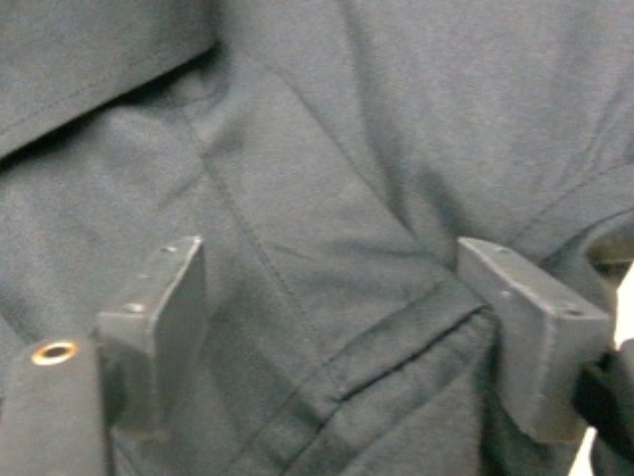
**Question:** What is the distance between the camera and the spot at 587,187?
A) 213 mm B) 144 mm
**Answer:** B)

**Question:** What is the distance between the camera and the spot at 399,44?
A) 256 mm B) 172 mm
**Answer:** B)

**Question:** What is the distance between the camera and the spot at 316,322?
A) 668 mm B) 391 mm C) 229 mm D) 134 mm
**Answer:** D)

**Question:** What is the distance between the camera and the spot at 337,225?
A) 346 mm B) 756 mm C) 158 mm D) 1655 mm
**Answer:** C)

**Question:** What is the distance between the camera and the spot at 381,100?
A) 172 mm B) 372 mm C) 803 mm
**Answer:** A)

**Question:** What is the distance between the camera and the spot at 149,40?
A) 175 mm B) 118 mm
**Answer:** A)

